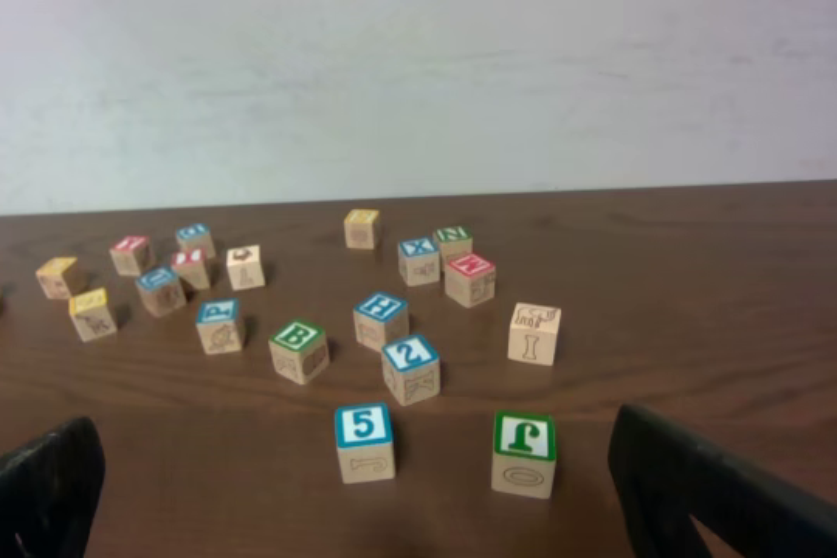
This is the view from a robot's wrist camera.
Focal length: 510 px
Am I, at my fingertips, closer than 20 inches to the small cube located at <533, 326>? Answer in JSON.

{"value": true}

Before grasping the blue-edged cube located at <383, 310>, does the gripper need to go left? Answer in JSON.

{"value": false}

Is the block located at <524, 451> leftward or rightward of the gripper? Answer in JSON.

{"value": "right"}

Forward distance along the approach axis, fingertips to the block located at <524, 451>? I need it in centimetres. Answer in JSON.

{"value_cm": 12.0}

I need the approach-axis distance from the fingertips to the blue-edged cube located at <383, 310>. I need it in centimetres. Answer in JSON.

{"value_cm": 24.8}

